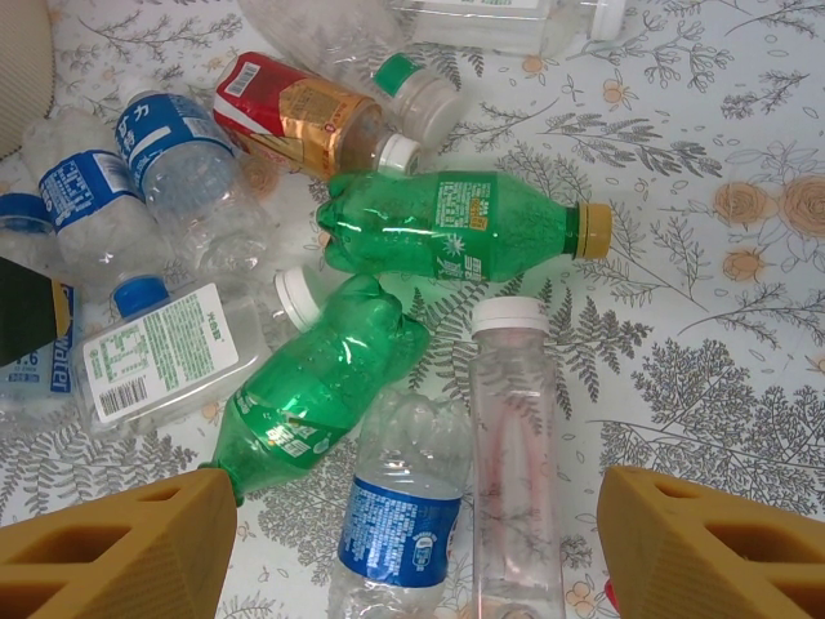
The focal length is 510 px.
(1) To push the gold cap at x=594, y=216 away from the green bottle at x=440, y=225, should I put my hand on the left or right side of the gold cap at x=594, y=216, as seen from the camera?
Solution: Left
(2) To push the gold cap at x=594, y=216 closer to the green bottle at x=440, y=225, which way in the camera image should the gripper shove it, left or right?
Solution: Left
